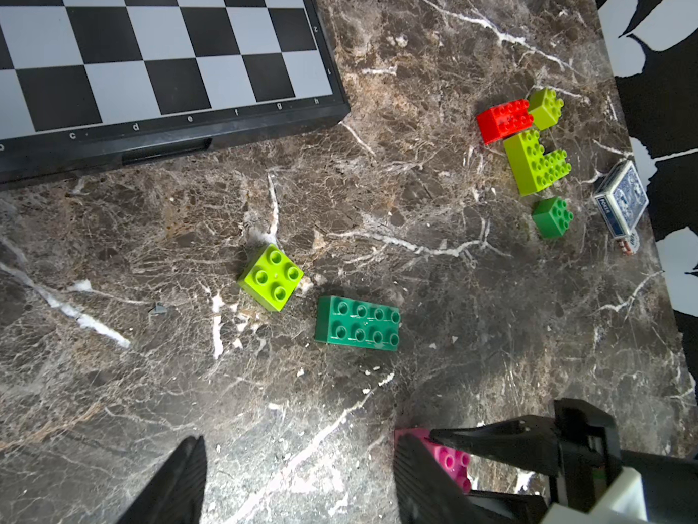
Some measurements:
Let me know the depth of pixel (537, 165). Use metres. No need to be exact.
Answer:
About 0.41 metres.
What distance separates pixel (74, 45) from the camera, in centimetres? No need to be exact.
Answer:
Close to 16 centimetres.
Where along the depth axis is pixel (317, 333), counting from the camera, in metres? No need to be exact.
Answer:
Depth: 0.25 metres.
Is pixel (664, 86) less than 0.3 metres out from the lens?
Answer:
No
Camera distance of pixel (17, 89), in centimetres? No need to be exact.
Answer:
It's about 14 centimetres away.
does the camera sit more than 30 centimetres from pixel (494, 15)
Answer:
Yes
